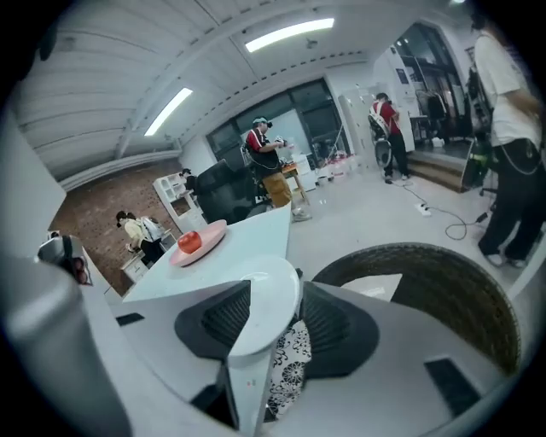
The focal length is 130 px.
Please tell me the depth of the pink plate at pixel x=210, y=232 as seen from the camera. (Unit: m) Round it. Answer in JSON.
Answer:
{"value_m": 0.51}
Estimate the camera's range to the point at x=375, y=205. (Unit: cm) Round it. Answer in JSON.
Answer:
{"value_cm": 146}
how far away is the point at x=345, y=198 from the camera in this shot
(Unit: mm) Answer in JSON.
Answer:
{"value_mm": 1962}
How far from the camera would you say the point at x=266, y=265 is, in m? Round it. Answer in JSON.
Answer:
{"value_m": 0.21}
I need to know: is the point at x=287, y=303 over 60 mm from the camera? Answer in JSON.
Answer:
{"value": true}
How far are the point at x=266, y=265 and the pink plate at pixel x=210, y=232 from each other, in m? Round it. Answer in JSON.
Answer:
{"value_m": 0.40}
